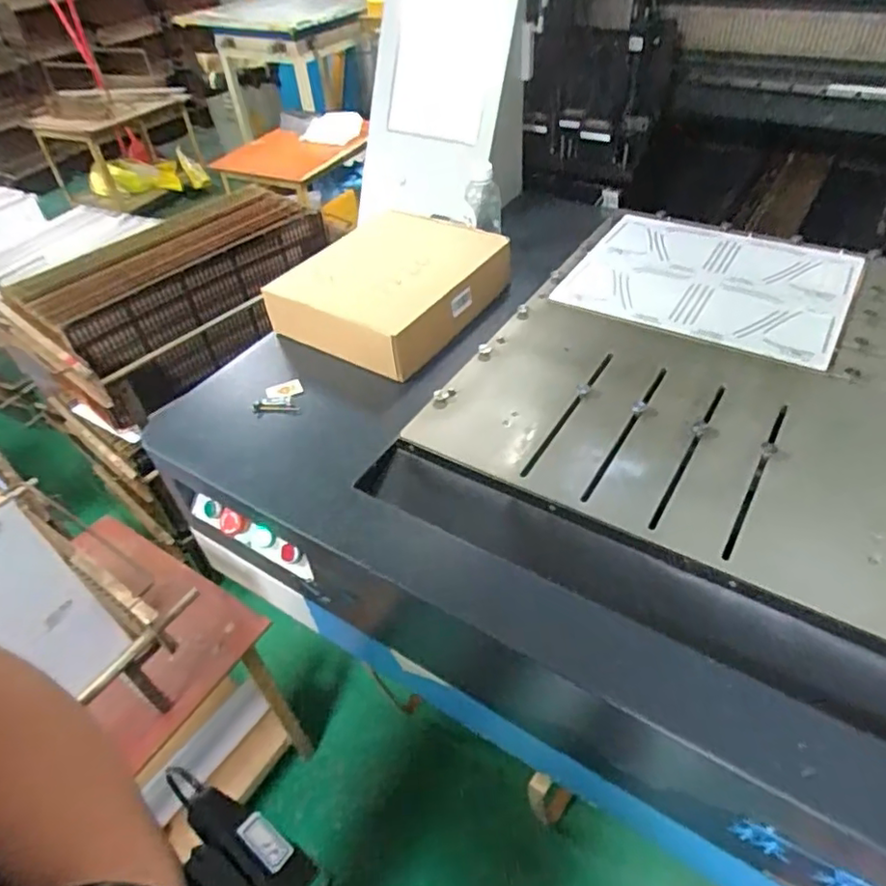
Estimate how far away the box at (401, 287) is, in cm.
101.3
